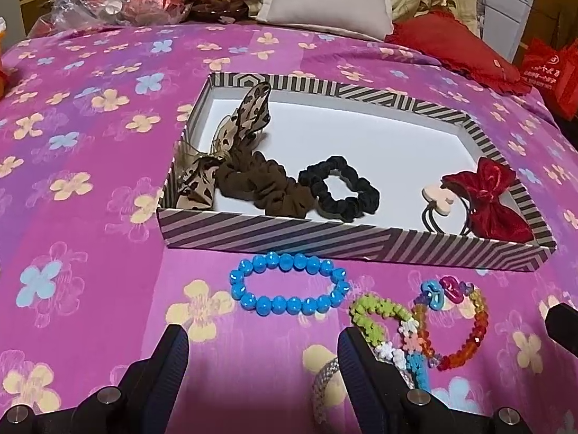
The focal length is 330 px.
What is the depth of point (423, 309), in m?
0.195
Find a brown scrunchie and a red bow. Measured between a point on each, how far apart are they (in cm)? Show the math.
Brown scrunchie: pixel (246, 176), depth ≈ 23.7 cm
Red bow: pixel (490, 219), depth ≈ 24.3 cm
Offset across the image ≈ 22.2 cm
Depth offset = 24.3 - 23.7 = 0.6 cm
Distance = √(offset across the image² + depth offset²) = √(22.2² + 0.6²) = 22.2 cm
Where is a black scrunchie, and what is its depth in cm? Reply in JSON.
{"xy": [367, 200], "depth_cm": 24.3}
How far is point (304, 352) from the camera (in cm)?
18.2
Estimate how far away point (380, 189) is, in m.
0.272
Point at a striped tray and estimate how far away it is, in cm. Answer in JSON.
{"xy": [226, 231], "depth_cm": 20.2}
